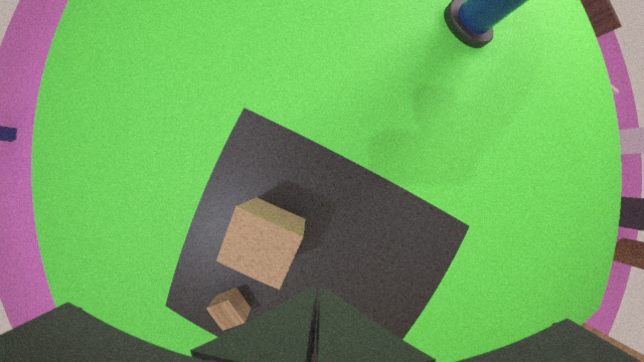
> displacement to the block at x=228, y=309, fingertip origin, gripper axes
Left: 11.1 centimetres / down: 10.3 centimetres / forward: 14.8 centimetres.
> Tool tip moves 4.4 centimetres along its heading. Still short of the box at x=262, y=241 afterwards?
Yes.
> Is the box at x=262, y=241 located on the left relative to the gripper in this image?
Yes.
